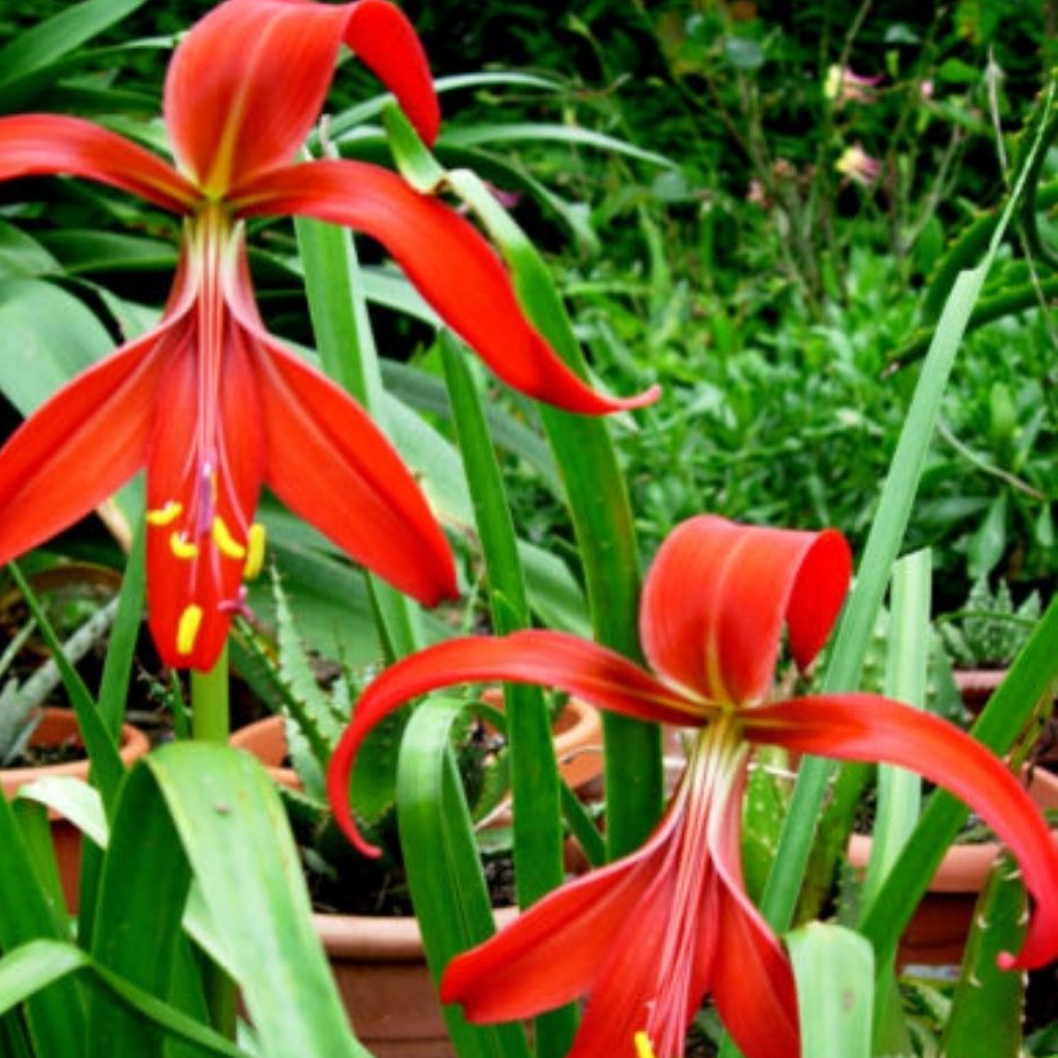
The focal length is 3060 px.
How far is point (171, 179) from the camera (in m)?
0.459
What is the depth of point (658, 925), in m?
0.472
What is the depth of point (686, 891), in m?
0.470
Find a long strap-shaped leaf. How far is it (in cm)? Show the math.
Pixel: (583, 497)
Opposite edges: (397, 113), (645, 837)
Size in the image = √((645 − 397)² + (837 − 113)²) = 765 px
Actual size ≈ 12.7 cm
Depth = focal length × actual size / size in the image = 3060 × 12.7 / 765 = 50.8 cm
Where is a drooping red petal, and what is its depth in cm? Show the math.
Pixel: (434, 268)
Opposite edges: (285, 168), (620, 410)
Size in the image = √((620 − 285)² + (410 − 168)²) = 413 px
Actual size ≈ 6.0 cm
Depth = focal length × actual size / size in the image = 3060 × 6.0 / 413 = 44.5 cm
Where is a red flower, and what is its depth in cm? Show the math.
Pixel: (220, 333)
Opposite edges: (164, 654), (325, 5)
Size in the image = √((325 − 164)² + (654 − 5)²) = 669 px
Actual size ≈ 9.9 cm
Depth = focal length × actual size / size in the image = 3060 × 9.9 / 669 = 45.3 cm
